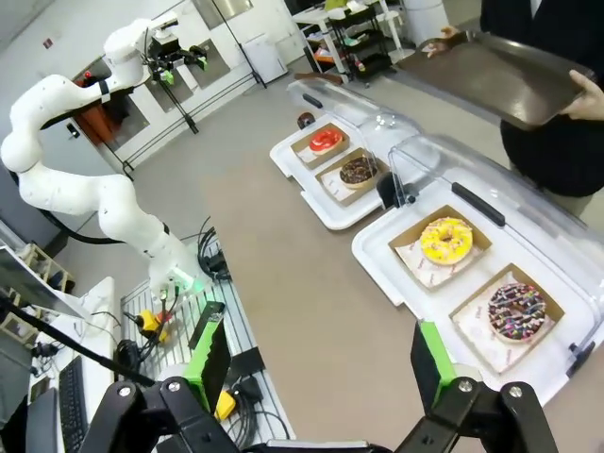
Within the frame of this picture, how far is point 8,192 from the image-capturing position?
3.207m

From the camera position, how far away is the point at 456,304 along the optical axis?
514 mm

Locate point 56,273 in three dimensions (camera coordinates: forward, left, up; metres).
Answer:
(2.797, 2.448, -0.405)

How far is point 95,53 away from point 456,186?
13.633 ft

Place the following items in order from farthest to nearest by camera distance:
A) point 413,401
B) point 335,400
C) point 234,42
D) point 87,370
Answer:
point 234,42
point 87,370
point 335,400
point 413,401

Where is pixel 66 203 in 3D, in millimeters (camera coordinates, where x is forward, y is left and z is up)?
(731, 599, 74)

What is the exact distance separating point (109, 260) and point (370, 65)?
3.047 meters

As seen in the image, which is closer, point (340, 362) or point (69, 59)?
point (340, 362)

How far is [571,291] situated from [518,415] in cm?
52.0

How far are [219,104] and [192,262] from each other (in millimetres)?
3558

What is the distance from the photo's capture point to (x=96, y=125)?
135.26 inches

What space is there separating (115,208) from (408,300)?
730mm

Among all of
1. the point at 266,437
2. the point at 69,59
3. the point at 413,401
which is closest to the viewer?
the point at 413,401

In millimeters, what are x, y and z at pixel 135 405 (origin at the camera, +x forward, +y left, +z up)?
(84, 49, -51)

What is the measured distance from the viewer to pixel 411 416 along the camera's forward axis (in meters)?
0.440

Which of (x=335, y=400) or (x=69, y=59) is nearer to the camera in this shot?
(x=335, y=400)

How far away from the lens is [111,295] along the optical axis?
1114mm

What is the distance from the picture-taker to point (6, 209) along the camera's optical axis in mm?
3266

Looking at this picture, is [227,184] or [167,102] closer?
[227,184]

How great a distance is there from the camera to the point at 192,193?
2919 mm

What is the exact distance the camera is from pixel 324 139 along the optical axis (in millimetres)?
934

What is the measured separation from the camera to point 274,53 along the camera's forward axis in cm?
376.4

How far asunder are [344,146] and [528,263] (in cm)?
56.4
